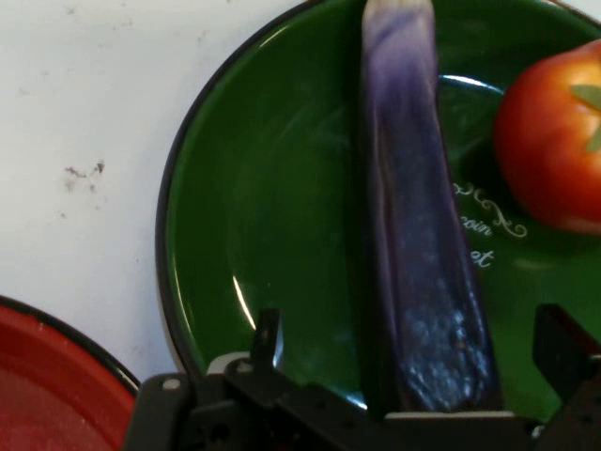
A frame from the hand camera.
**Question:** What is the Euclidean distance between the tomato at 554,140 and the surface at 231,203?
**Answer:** About 12.7 cm

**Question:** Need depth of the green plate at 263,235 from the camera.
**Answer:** About 24.3 cm

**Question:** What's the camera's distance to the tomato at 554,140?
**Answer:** About 20.3 cm

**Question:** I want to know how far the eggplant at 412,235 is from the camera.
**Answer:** About 20.2 cm

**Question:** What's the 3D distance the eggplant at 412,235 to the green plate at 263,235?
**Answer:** About 6.9 cm

